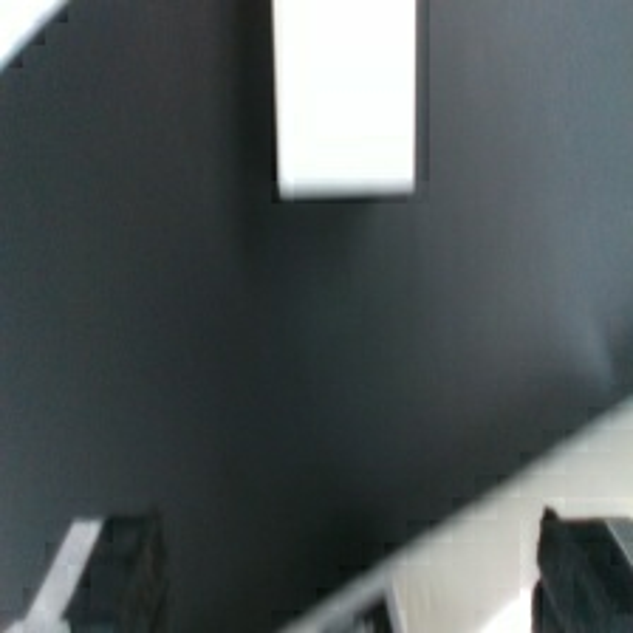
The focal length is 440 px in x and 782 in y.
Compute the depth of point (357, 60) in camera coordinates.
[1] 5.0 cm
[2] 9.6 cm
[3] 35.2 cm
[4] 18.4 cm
2
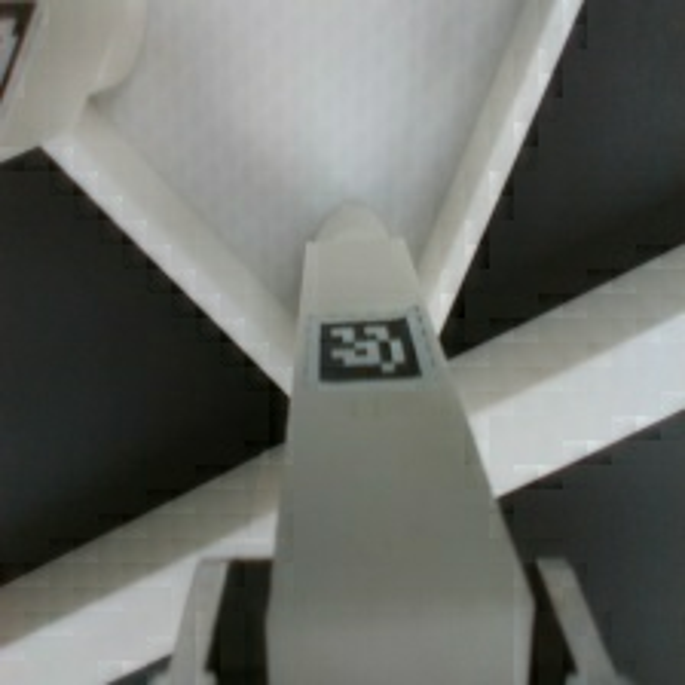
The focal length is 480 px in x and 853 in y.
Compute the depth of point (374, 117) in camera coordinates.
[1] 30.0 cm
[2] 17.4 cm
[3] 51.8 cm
2
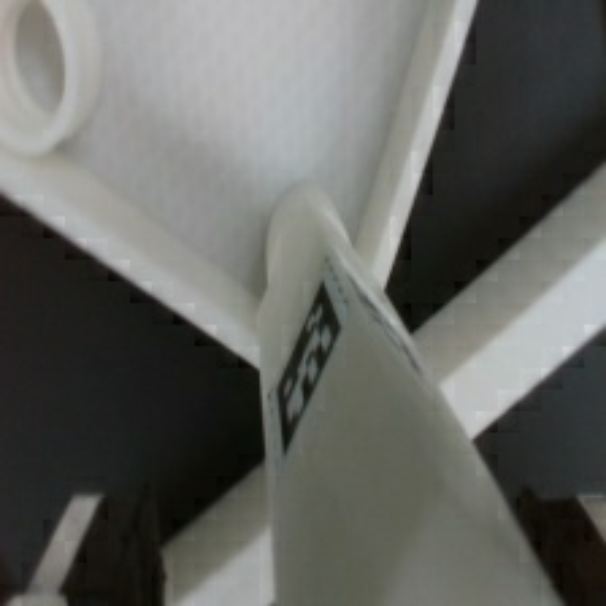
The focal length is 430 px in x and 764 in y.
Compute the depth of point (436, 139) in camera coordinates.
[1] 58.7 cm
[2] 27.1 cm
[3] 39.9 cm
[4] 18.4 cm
4
